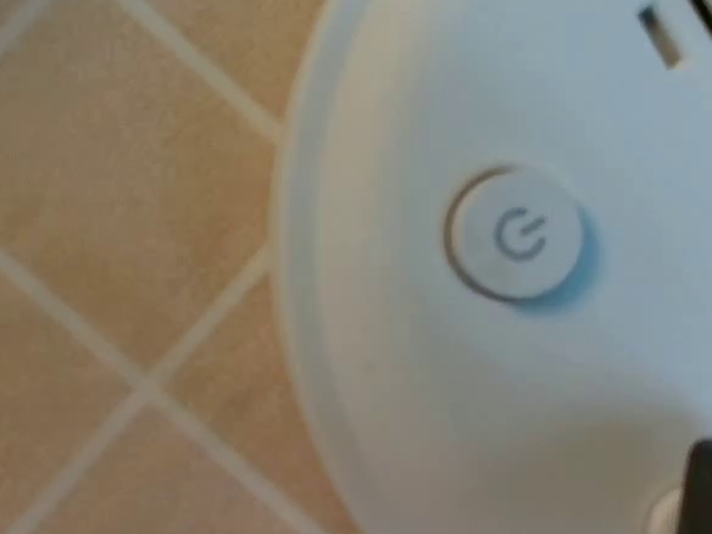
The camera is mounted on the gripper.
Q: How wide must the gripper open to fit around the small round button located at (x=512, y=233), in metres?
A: 0.016 meters
